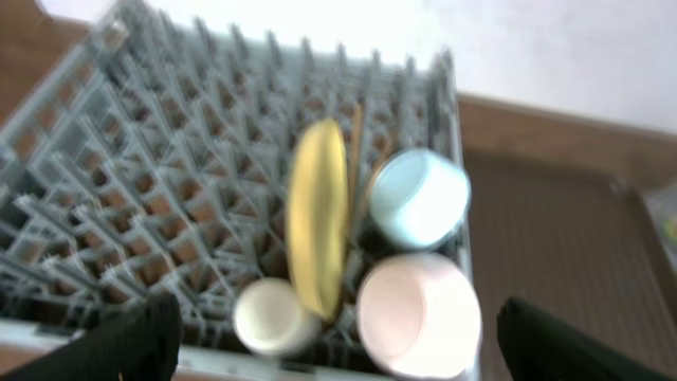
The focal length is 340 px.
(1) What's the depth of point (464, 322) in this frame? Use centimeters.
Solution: 28.5 centimeters
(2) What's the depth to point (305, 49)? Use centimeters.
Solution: 56.6 centimeters
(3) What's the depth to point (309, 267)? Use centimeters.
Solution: 25.0 centimeters
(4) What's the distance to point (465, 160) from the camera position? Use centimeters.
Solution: 53.4 centimeters
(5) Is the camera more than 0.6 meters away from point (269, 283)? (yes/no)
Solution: no
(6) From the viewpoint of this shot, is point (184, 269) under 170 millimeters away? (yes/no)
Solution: no
